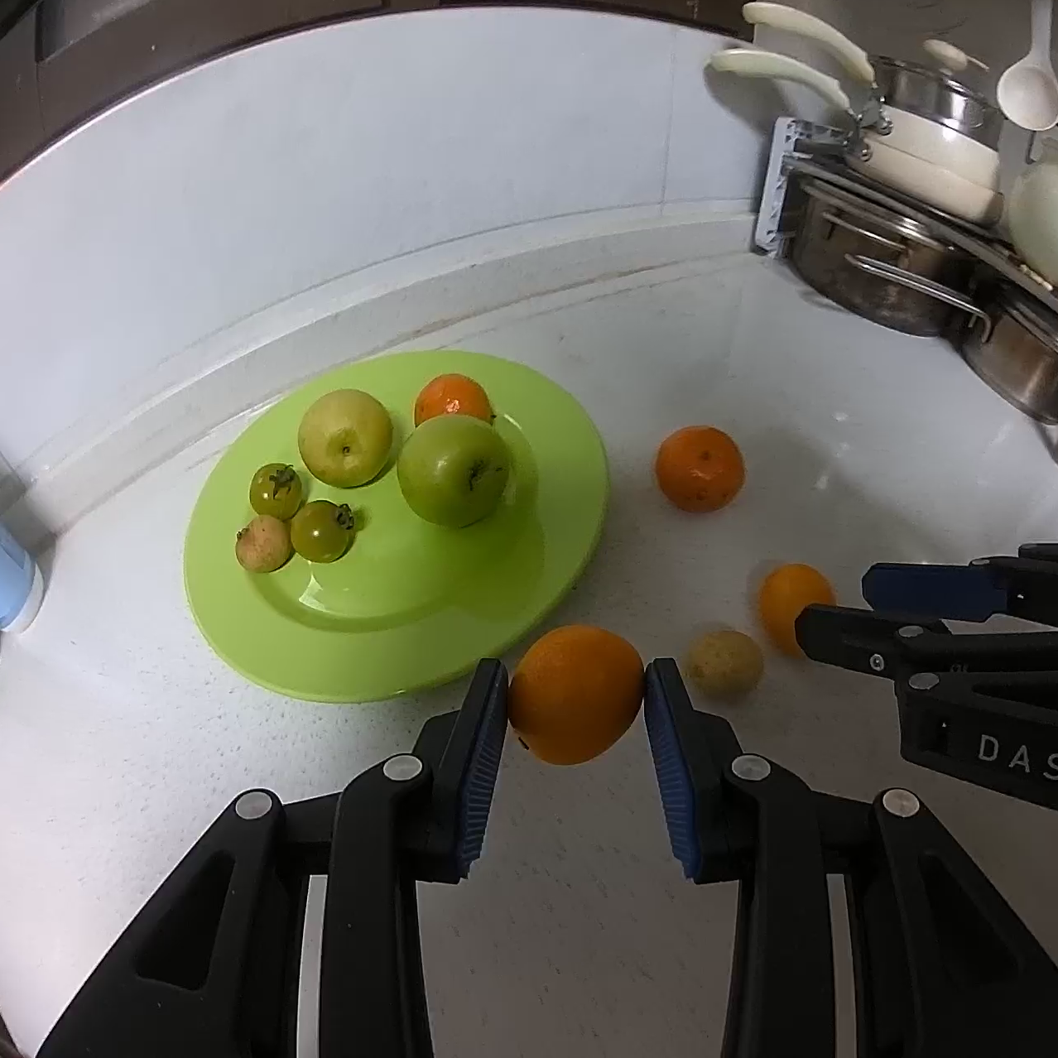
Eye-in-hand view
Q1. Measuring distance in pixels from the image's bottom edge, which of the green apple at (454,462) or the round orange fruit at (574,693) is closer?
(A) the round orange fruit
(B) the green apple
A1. (A)

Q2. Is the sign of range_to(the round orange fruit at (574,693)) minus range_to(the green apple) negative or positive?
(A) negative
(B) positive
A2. (A)

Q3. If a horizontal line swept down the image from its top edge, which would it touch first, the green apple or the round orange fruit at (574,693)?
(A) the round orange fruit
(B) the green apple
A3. (B)

